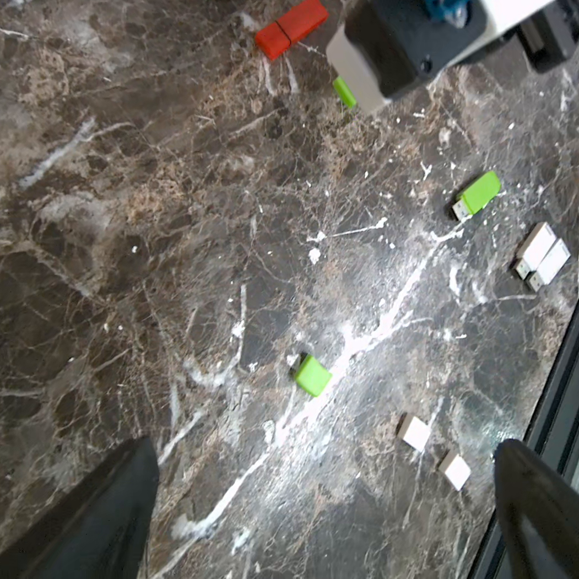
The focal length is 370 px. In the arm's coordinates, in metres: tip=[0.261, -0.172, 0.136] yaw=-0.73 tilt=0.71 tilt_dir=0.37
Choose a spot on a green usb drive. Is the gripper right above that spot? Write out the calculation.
Green usb drive: pixel (475, 196)
Going straight down, the gripper lands at: (240, 376)
Offset right in the picture ≈ 0.178 m
Offset up in the picture ≈ 0.116 m
Picture right, in the arm's axes = (cos(yaw), sin(yaw)) = (cos(-0.73), sin(-0.73)) = (0.745, -0.667)
Picture up, in the arm's axes = (-sin(yaw), cos(yaw)) = (0.667, 0.745)
Move = offset right × picture right + offset up × picture up = 0.178 × (0.745, -0.667) + 0.116 × (0.667, 0.745) = (0.210, -0.032) m
Goal = tip + move = (0.261, -0.172) + (0.210, -0.032) = (0.471, -0.204) m
Length of the move = √(0.210² + (-0.032)²) = 0.212 m
Lined up (within 0.02 m)? 0.212 ≥ 0.02, so no
